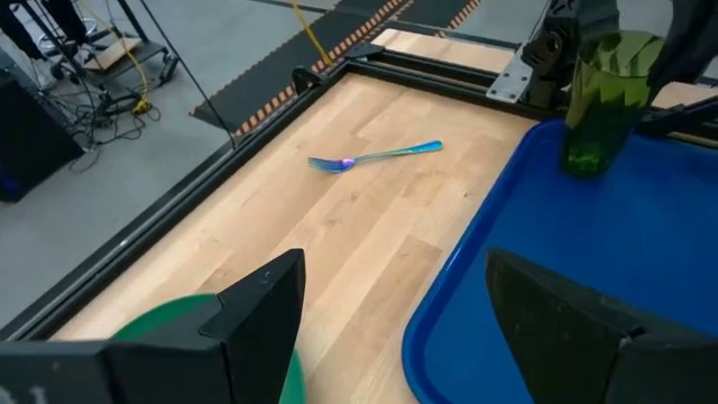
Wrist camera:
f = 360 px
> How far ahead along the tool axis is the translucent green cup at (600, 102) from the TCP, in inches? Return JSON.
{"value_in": 12.1}
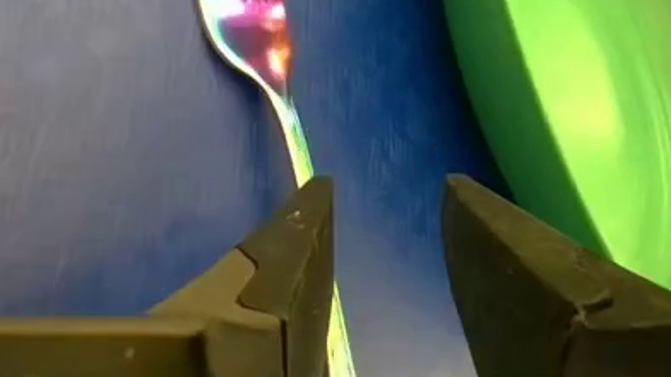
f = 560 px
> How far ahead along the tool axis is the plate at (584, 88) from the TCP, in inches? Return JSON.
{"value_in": 5.6}
